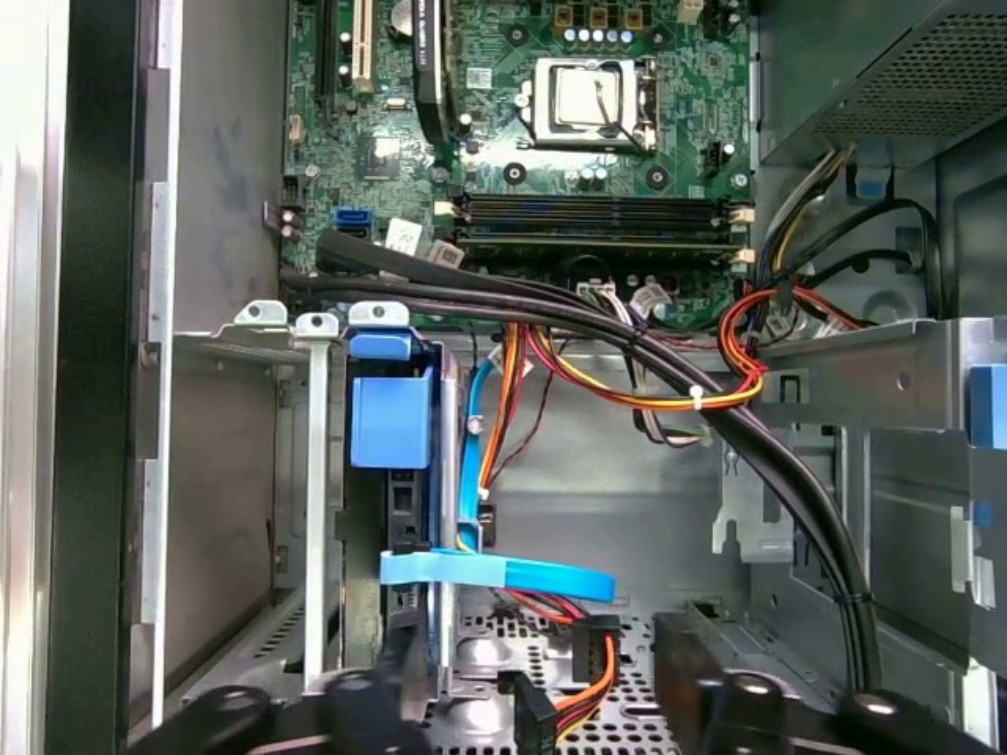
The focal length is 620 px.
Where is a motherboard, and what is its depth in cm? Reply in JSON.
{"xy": [560, 142], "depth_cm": 32.5}
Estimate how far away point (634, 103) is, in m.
0.32
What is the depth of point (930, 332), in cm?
19.3
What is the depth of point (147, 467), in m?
0.17
